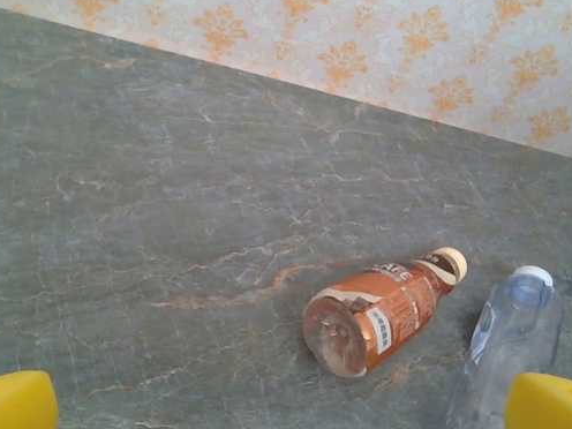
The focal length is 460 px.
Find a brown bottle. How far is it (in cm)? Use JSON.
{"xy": [361, 318], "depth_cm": 27.3}
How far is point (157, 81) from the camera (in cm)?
46.5
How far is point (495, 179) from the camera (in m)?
0.529
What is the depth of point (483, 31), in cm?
49.2
